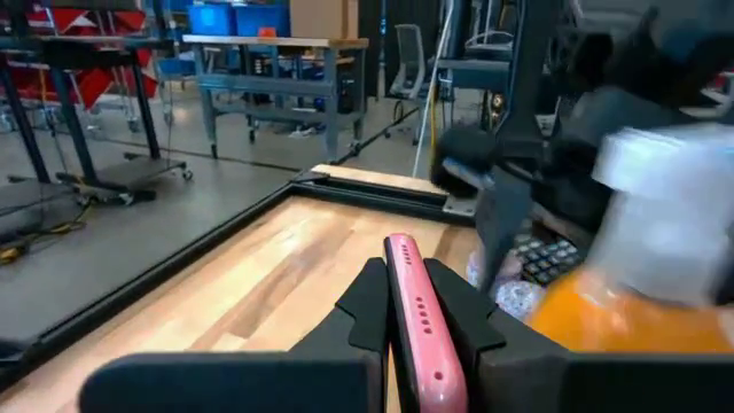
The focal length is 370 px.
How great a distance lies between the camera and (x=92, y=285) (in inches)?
75.93

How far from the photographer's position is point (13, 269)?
2.018 metres

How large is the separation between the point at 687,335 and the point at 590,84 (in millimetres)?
206

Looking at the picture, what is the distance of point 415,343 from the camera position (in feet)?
0.224

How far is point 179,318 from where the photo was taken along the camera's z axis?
406mm

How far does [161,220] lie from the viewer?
2616 millimetres

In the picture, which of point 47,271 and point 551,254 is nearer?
point 551,254

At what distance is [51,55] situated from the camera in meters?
2.390

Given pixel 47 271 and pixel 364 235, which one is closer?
pixel 364 235

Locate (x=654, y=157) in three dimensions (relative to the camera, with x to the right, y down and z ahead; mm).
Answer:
(95, -18, 122)

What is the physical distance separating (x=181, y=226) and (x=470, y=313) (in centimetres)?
279.9

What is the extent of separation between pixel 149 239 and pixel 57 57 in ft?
4.462

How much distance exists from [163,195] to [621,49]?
131.80 inches

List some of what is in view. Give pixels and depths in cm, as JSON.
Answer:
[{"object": "pink phone", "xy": [415, 327], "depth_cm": 7.2}]

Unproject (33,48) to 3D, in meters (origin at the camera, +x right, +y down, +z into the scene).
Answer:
(-2.115, -1.015, 2.313)

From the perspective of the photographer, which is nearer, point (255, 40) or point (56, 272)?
point (56, 272)

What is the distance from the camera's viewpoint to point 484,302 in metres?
0.076

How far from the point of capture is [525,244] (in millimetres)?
532
